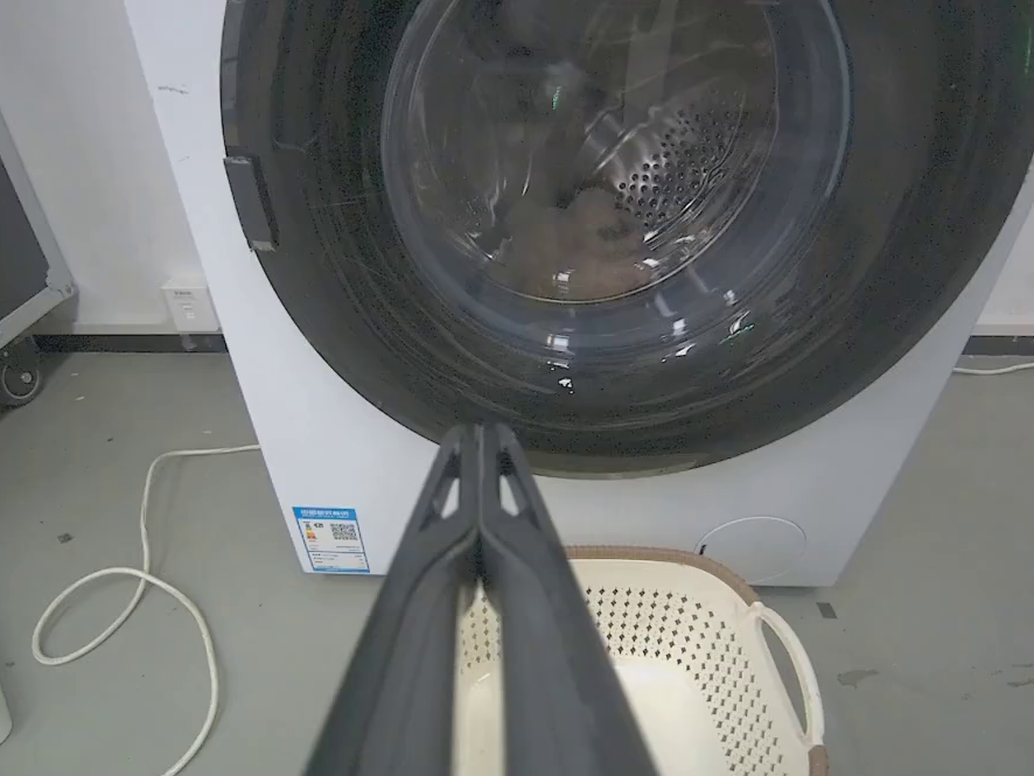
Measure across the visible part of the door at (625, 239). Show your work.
Physical size ≈ 48.5 cm
Edges: (247, 239), (993, 239)
Size in the image = 993 − 247 = 746 px
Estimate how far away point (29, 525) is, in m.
0.799
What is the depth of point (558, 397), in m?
0.463
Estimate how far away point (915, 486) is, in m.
0.797
